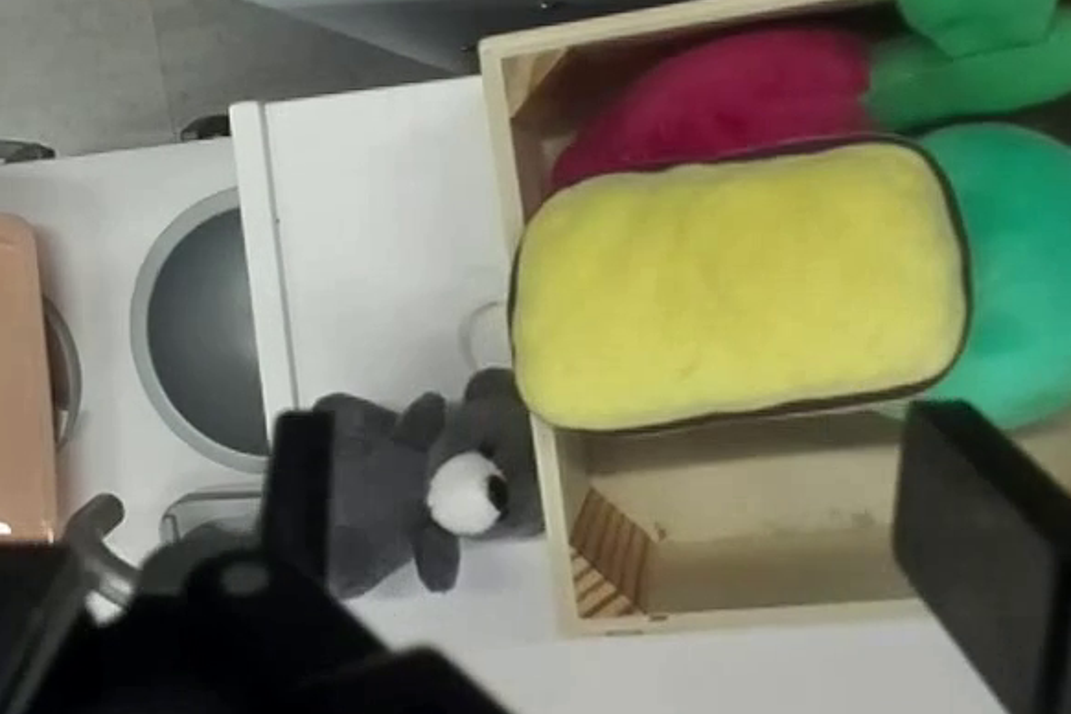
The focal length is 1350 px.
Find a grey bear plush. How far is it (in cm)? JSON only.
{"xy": [431, 477], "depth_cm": 33.1}
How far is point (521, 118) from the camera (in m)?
0.30
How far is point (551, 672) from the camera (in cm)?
36.5
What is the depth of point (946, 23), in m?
0.26
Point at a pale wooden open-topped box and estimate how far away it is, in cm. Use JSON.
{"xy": [716, 518], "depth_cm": 34.7}
